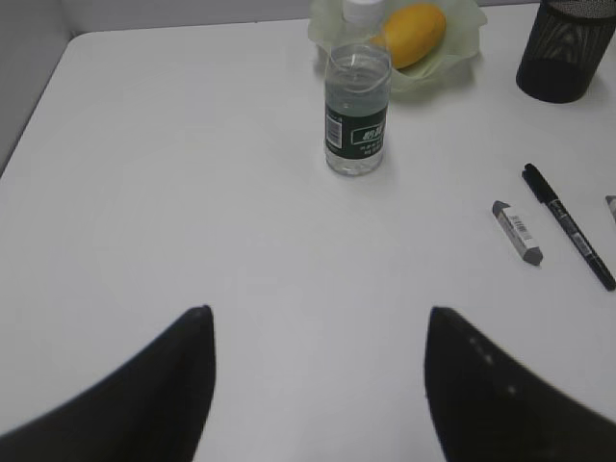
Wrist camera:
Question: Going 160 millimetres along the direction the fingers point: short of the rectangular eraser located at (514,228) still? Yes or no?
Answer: Yes.

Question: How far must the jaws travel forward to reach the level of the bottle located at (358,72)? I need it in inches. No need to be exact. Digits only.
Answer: 12

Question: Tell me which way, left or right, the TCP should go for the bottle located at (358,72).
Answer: right

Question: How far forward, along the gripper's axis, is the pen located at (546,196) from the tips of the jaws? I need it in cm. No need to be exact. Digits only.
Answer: 32

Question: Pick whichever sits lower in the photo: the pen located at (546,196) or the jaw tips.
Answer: The jaw tips.

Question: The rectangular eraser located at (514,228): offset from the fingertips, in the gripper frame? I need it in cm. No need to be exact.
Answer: right: 17, then down: 8, then forward: 28

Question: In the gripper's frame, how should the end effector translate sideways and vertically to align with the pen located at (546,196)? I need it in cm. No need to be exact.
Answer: right: 22, then down: 7

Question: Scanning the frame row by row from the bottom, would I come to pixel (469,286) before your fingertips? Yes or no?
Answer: No.

